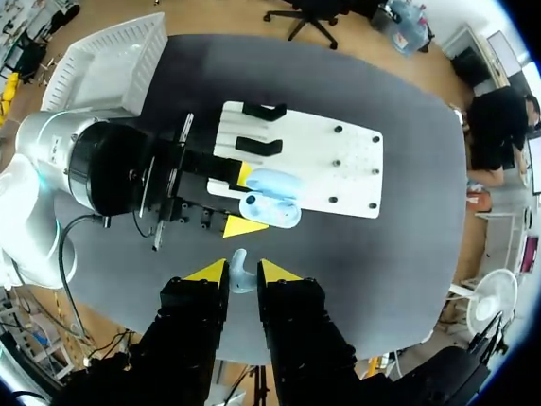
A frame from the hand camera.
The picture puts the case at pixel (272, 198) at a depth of 158 mm.
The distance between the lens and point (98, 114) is 249 mm.
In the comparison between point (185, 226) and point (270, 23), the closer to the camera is point (185, 226).
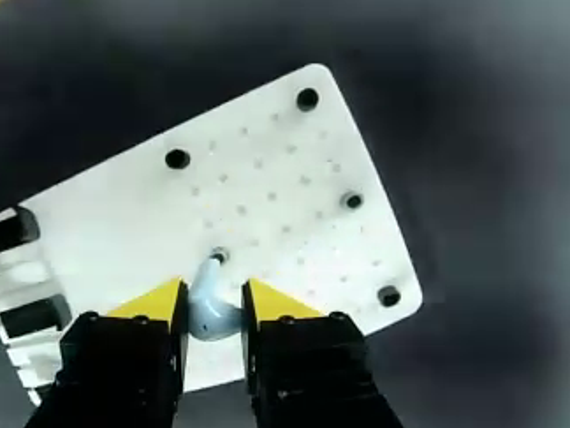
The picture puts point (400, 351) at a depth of 220 mm.
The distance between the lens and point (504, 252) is 215 mm.
